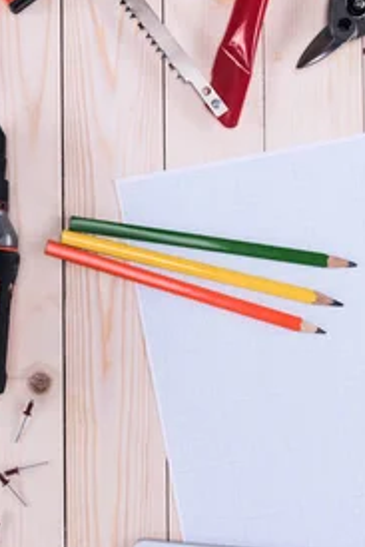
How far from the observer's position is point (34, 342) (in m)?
1.15

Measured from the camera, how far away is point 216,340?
1.15m

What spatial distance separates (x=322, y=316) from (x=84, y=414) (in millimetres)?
272

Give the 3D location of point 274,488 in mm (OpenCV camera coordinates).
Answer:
(96, 225, 1160)

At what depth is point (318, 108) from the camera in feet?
3.85

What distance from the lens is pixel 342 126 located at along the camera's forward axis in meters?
1.18

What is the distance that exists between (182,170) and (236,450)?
302 mm

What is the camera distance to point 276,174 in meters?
1.17

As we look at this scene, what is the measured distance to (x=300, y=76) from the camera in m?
1.17

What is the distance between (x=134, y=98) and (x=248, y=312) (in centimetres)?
26

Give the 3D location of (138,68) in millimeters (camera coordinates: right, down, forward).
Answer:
(-47, -220, 1158)

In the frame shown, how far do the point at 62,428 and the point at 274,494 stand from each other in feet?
0.77

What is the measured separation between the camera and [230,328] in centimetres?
115

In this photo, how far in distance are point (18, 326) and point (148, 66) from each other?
31 cm

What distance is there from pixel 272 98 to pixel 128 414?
37 cm

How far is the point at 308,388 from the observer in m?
1.16

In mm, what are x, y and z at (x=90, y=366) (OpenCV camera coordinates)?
(-98, 99, 1153)

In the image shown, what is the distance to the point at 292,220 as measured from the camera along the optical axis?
1.16 meters
